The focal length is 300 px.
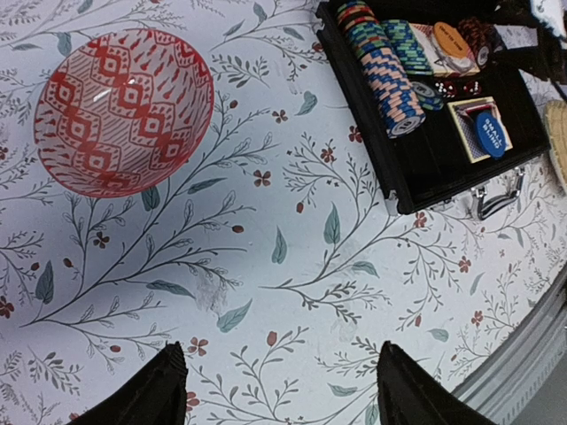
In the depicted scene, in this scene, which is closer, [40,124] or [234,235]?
[40,124]

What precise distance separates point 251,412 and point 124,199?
18.7 centimetres

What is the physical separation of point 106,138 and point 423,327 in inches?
12.04

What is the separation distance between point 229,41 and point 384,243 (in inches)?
8.70

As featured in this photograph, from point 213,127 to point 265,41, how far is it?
0.099 m

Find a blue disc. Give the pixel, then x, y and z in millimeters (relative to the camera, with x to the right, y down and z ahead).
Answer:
(490,133), at (210, -75, 246)

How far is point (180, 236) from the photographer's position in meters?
0.205

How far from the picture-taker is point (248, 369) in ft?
0.660

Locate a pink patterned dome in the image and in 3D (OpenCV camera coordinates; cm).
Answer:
(124, 111), at (-11.7, -7.3, 19.8)

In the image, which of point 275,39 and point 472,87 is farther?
point 472,87

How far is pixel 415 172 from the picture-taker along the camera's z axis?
0.818ft

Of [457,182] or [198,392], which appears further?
[457,182]

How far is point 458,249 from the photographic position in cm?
26.1

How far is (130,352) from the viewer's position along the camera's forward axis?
0.601 feet

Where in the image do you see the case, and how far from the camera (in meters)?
(424, 168), 0.249 meters

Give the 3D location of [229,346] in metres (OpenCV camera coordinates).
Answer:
(-0.037, 0.100, 0.201)

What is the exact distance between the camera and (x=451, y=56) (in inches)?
10.14

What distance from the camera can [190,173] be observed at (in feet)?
0.700

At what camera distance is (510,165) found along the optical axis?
256mm

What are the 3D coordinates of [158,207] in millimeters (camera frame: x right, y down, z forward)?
(-88, 0, 205)
